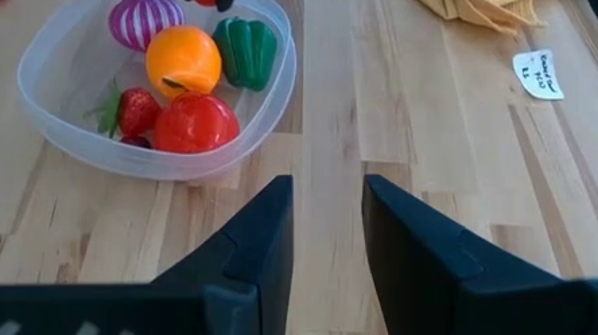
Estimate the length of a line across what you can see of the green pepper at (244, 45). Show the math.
Physical size ≈ 5.1 cm
Edges: (238, 87), (248, 20)
Size in pixels = sqrt((248 - 238)^2 + (87 - 20)^2) = 68 px
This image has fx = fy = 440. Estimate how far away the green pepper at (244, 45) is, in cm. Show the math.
Distance from the camera = focal length * physical size / size in pixels = 440 * 5.1 / 68 = 33.0 cm
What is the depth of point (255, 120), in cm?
31.4
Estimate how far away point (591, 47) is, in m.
0.434
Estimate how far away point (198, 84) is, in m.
0.300
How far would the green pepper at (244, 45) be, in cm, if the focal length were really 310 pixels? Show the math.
Distance from the camera = focal length * physical size / size in pixels = 310 * 5.1 / 68 = 23.2 cm
